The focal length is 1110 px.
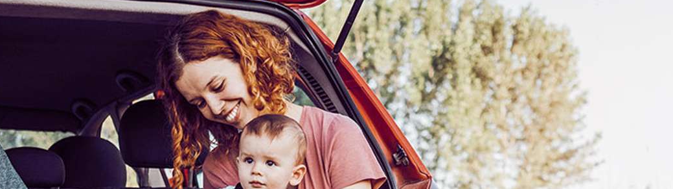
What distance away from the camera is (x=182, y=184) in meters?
2.82

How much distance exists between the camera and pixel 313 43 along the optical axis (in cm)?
265

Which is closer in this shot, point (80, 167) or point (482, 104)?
point (80, 167)

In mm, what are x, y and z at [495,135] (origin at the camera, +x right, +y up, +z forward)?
(2219, -570, 15398)

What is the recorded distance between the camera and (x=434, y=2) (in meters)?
15.4

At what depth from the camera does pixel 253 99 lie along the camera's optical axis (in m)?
2.52

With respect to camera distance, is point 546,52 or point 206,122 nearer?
point 206,122

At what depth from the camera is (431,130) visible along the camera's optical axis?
15.5m

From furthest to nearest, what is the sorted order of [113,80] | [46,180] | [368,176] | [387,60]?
[387,60], [113,80], [46,180], [368,176]

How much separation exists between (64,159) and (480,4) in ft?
39.4

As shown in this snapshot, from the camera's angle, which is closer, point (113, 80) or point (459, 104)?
point (113, 80)

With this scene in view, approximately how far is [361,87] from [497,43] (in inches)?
524

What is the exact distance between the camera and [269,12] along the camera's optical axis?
2.66 meters

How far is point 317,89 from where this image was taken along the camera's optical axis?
109 inches

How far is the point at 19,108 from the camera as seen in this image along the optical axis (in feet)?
16.5

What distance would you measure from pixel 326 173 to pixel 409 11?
506 inches

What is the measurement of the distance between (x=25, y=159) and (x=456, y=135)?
38.7 ft

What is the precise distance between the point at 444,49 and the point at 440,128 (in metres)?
1.12

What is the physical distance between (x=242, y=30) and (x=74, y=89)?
7.50 feet

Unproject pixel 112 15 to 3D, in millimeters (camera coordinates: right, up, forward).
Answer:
(-519, 182, 2632)

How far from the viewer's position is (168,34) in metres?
2.69

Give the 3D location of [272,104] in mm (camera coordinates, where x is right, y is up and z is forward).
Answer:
(-145, -24, 2542)

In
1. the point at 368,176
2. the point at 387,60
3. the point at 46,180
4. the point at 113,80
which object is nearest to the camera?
the point at 368,176
